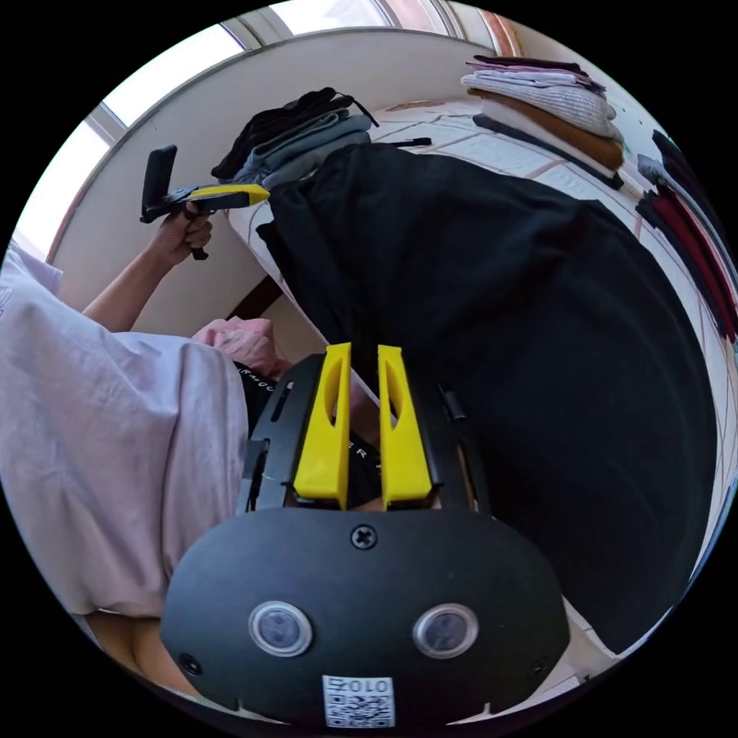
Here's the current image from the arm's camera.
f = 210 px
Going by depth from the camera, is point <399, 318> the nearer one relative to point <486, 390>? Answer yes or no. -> no
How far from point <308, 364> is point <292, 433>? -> about 4.0 cm
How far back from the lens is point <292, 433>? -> about 7.5 cm
